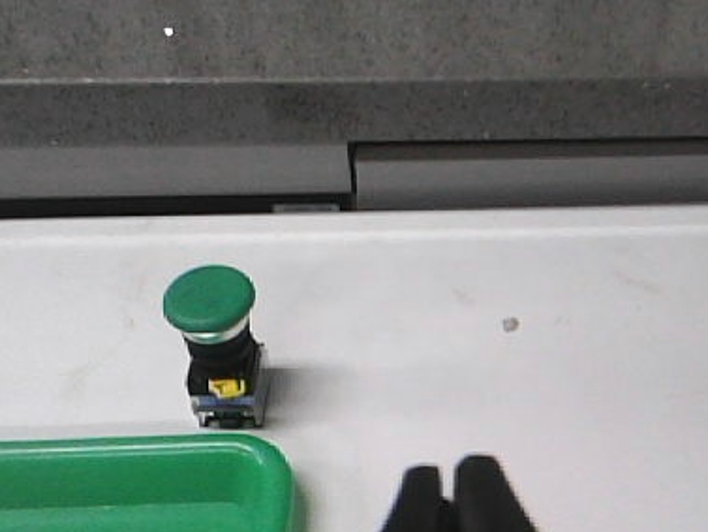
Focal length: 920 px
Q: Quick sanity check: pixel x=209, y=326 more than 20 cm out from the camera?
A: yes
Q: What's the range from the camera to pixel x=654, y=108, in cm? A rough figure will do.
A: around 48 cm
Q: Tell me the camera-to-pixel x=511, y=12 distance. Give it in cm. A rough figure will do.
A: around 52 cm
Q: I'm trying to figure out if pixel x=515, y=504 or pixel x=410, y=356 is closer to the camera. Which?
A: pixel x=515, y=504
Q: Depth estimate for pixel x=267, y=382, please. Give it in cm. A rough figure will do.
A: around 46 cm
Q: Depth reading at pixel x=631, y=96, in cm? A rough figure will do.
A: around 48 cm
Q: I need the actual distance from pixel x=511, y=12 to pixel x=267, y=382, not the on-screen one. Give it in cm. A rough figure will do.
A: around 25 cm
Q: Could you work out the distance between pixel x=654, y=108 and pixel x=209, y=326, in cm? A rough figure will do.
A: around 26 cm
